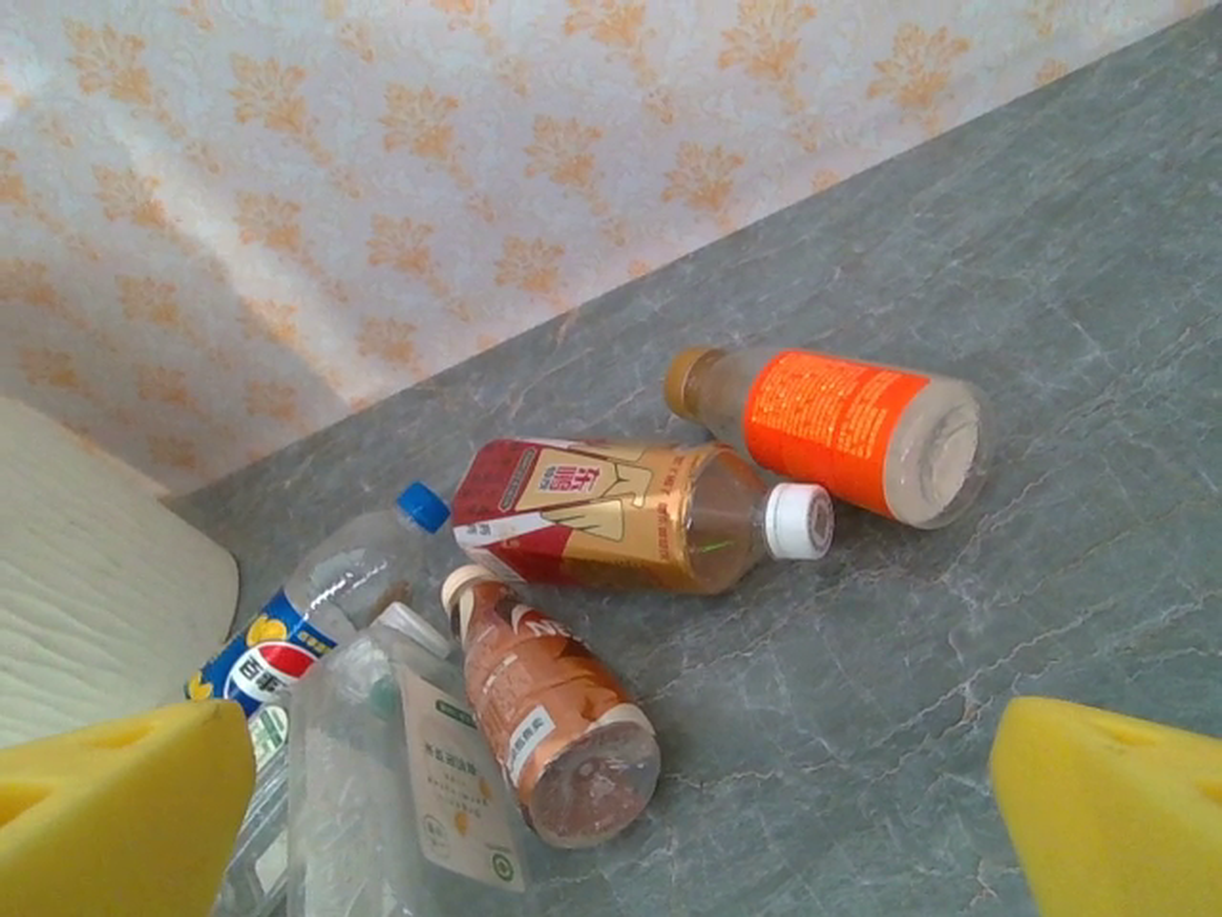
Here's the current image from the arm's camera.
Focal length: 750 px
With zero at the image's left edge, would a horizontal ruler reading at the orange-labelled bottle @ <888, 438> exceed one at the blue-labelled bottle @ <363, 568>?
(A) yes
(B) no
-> (A)
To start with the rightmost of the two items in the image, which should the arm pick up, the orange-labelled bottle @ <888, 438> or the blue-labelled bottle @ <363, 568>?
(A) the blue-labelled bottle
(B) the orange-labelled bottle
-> (B)
